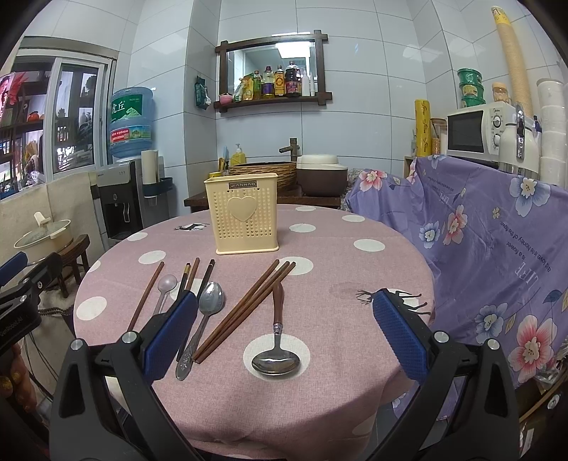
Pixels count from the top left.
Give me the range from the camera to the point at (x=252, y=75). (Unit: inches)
Looks like 44.6 inches.
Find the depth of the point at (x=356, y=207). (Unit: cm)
91.0 centimetres, roughly.
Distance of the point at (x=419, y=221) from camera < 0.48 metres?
No
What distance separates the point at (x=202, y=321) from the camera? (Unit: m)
Around 0.250 metres.
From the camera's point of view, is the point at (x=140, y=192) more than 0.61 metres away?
Yes
